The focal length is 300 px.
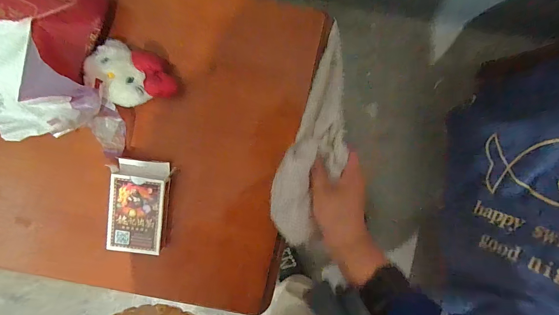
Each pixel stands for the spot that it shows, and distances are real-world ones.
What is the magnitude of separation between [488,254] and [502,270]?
1.27 inches

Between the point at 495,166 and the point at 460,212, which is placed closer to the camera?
the point at 495,166

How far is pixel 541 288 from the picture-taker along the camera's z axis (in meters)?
0.434

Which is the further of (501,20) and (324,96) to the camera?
(501,20)

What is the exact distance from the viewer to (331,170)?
0.337 metres

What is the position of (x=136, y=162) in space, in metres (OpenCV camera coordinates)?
(-0.161, 0.006, 0.339)

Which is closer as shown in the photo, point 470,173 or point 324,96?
point 324,96

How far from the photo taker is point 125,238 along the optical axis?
33.9 centimetres

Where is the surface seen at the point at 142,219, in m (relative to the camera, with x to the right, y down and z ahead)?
(-0.154, 0.069, 0.337)

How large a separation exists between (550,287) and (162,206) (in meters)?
0.535

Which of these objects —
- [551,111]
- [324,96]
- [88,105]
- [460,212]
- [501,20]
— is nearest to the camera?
[88,105]

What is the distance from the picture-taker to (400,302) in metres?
0.272

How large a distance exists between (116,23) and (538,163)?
23.62 inches

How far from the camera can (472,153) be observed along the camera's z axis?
0.564 meters

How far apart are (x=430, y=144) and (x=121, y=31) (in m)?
0.770

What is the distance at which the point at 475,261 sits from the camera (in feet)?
1.780

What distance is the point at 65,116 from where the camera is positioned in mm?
296

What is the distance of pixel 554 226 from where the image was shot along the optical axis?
1.398ft

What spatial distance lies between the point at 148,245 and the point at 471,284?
0.557 metres

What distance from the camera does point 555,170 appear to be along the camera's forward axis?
1.414 ft

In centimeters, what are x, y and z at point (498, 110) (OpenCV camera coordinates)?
(39.0, -8.4, 53.4)

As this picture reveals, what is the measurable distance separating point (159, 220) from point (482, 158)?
0.549 metres

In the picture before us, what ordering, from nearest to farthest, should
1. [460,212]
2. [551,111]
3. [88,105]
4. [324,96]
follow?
[88,105], [324,96], [551,111], [460,212]
